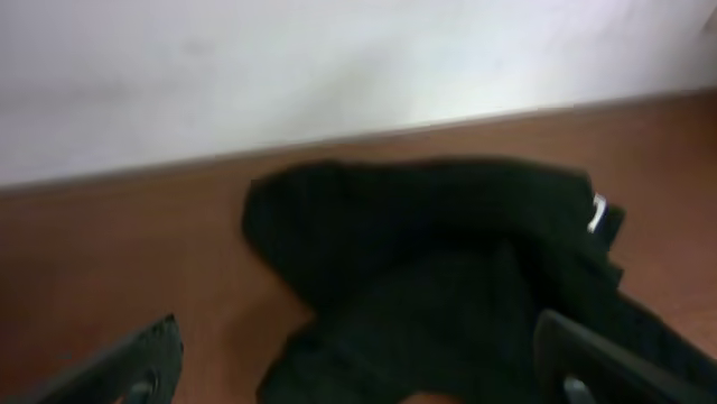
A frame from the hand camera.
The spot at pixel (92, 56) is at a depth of 43 cm.
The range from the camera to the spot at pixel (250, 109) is 53 cm.
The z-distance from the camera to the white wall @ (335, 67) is 52 cm.
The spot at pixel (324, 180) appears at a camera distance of 46 cm.
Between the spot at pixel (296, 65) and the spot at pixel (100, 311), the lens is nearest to the spot at pixel (100, 311).
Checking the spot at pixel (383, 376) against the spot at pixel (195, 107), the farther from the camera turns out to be the spot at pixel (195, 107).
